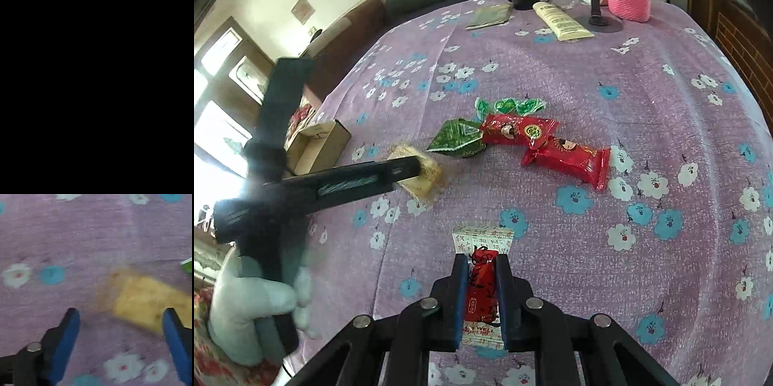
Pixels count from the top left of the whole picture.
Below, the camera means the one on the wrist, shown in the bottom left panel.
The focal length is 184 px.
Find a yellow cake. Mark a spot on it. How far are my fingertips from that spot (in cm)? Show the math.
Where the fingertips would meet: pixel (120, 314), depth ≈ 13.1 cm
Yellow cake: pixel (151, 299), depth ≈ 13.3 cm
Forward = object depth − fingertip depth = 13.3 − 13.1 = 0.2 cm
Right of the fingertips ≈ 2.4 cm
Down from the fingertips ≈ -1.0 cm
Total distance = √(forward² + right² + down²) = √(0.2² + 2.4² + (-1.0)²) = 2.6 cm
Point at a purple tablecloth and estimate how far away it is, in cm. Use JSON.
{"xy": [92, 195], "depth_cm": 16.6}
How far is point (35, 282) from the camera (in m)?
0.132
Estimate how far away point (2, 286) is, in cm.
12.7
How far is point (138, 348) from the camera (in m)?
0.121
